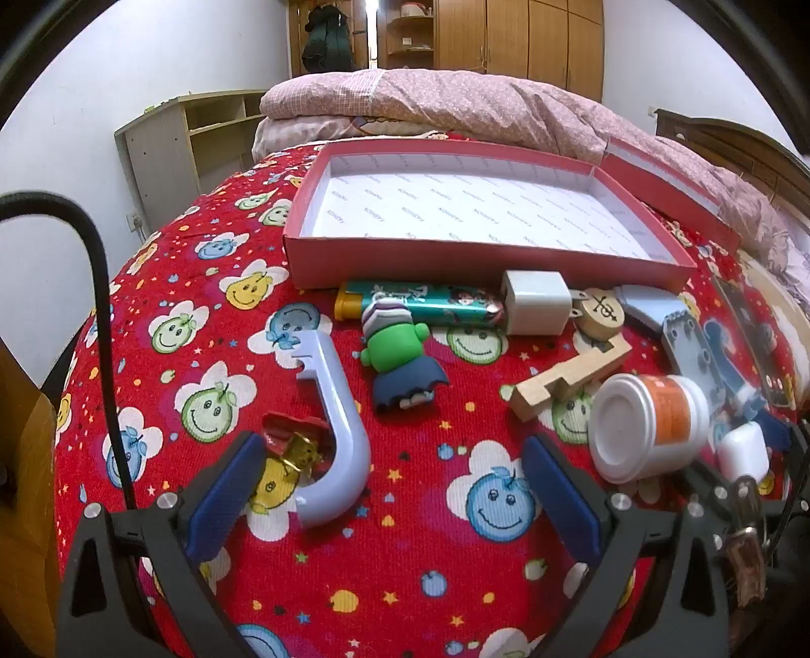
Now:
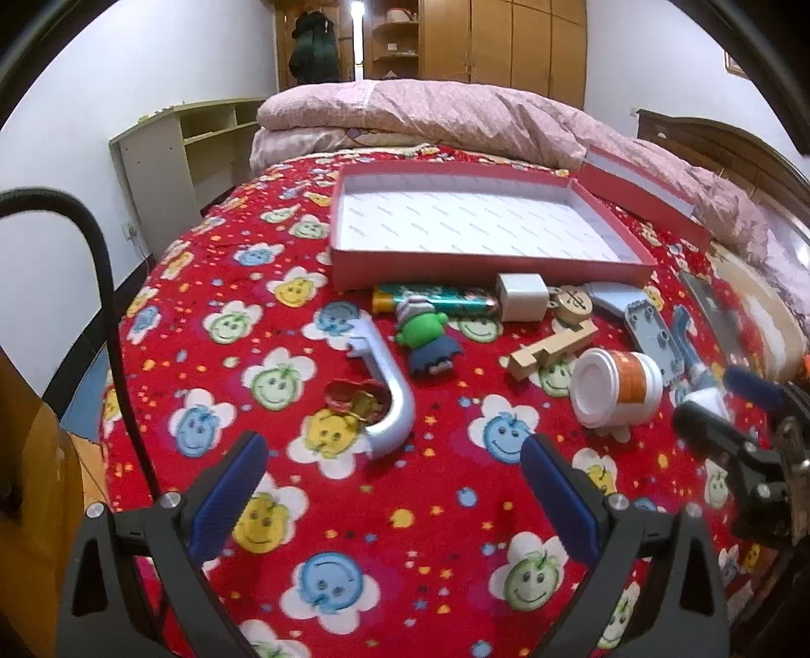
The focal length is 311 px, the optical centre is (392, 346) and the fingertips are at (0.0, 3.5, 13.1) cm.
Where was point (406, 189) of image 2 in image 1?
[404, 171]
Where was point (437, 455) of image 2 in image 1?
[398, 525]
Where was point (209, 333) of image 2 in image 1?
[152, 340]
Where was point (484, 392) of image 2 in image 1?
[475, 437]
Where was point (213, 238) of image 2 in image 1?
[182, 228]
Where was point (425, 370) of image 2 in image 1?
[393, 404]
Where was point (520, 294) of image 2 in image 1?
[533, 298]
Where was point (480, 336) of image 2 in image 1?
[476, 356]
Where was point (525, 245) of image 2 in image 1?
[541, 236]
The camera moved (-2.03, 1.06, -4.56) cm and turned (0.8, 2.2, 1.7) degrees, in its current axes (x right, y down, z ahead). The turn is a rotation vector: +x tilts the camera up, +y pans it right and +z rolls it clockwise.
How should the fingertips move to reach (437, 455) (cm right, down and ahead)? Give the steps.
Match in image 1: (398, 525)
Lens distortion: too large to triangulate
Depth ≈ 13.6 cm
Right of the camera ≈ 2.1 cm
Down from the camera ≈ 5.0 cm
Offset = (right, down, depth) - fingertips = (2.1, 5.0, 13.6) - (0.0, 3.5, 13.1) = (2.1, 1.5, 0.5) cm
Is that point where the fingertips would close? maybe
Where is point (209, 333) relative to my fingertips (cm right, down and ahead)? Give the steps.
Match in image 1: (152, 340)
Lens distortion: too large to triangulate
Depth ≈ 17.4 cm
Right of the camera ≈ -11.7 cm
Down from the camera ≈ -0.8 cm
Offset = (right, down, depth) - fingertips = (-11.7, -0.8, 17.4) - (0.0, 3.5, 13.1) = (-11.7, -4.3, 4.3) cm
Is that point where the fingertips would close? no
